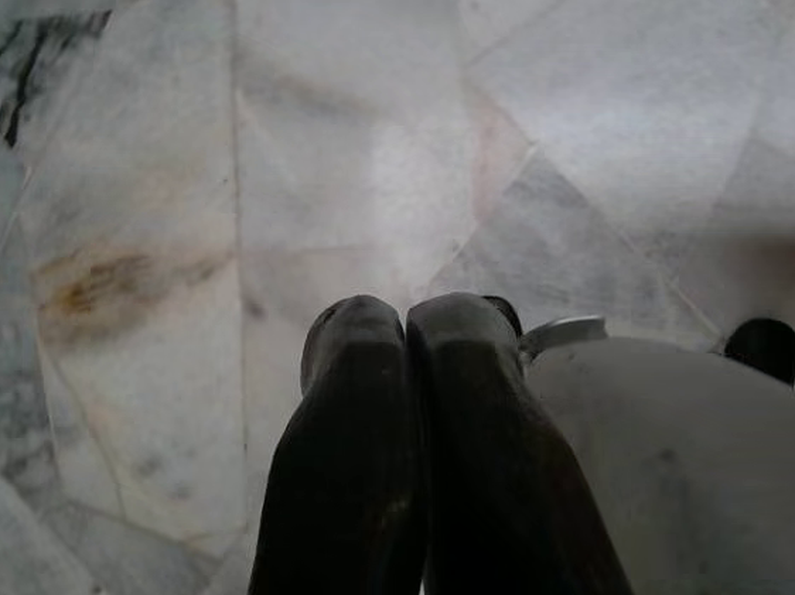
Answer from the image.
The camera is sixty-six centimetres above the floor.
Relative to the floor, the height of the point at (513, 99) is zero centimetres.
